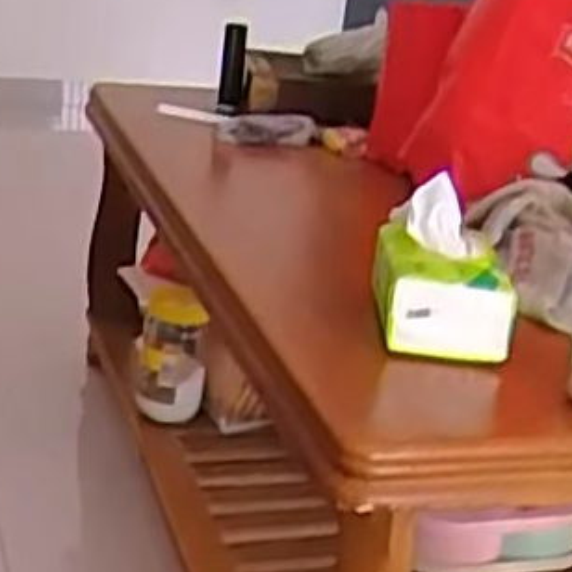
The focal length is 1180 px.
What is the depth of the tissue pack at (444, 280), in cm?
94.1
